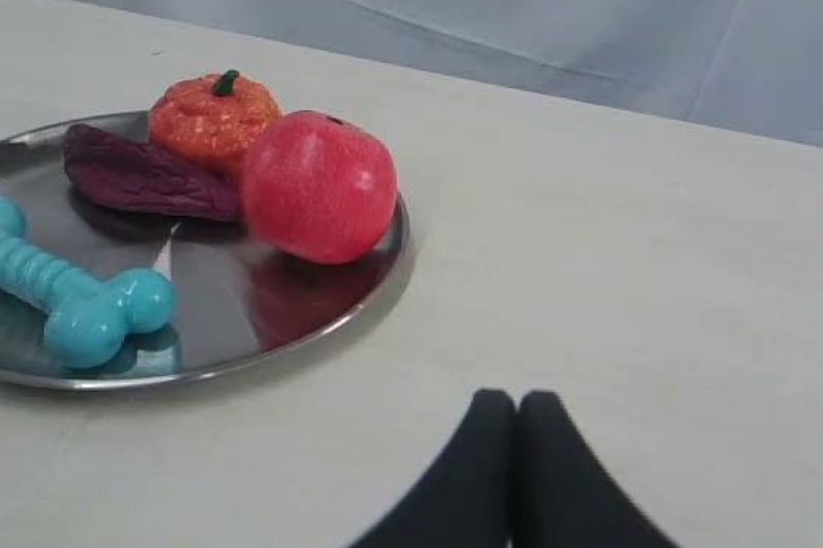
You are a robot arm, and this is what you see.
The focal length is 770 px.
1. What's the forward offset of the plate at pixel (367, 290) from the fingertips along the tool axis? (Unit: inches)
10.9
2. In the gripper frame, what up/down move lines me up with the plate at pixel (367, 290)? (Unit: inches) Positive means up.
-3.5
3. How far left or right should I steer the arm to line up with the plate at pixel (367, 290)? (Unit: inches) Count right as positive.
-2.7
